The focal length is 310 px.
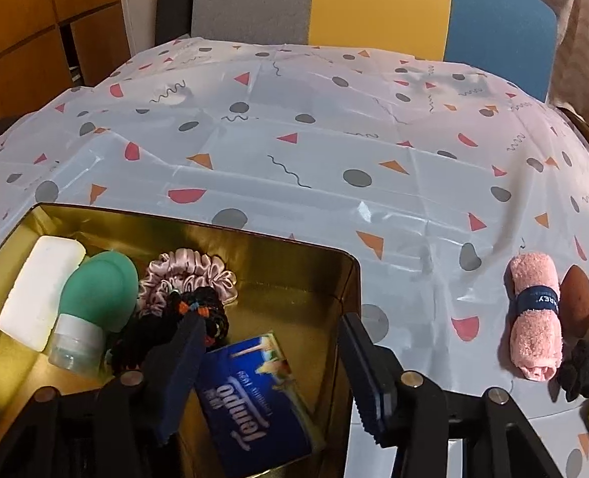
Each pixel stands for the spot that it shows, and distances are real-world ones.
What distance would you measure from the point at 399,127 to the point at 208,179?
1.047ft

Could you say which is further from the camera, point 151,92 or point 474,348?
point 151,92

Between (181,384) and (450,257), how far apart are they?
0.821 feet

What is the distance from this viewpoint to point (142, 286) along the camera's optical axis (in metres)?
0.180

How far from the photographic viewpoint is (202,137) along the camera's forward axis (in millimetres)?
350

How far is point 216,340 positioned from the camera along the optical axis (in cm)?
17.5

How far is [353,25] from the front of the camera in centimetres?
68.4

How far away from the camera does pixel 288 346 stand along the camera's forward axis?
0.641ft

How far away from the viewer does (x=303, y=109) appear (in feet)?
1.446

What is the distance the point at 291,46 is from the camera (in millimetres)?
715

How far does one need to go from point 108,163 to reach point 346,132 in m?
0.308

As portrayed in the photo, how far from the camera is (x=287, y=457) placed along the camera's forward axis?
12.4cm

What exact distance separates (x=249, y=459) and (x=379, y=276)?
16.6 cm

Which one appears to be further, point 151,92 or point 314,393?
point 151,92

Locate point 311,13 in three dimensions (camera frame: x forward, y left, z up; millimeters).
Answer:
(686, -60, 625)

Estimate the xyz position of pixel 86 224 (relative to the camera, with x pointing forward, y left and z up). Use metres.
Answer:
(0.211, 0.170, 0.012)

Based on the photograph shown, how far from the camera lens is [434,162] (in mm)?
358

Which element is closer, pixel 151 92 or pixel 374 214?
pixel 374 214

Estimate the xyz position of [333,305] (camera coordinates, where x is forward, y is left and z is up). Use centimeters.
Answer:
(21.6, -2.8, -4.7)

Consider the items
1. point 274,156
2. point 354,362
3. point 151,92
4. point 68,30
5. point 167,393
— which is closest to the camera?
point 167,393

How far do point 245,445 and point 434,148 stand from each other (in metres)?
0.427

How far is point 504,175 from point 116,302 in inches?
18.69

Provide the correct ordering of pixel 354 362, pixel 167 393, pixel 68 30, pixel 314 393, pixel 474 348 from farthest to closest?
pixel 68 30
pixel 474 348
pixel 314 393
pixel 354 362
pixel 167 393
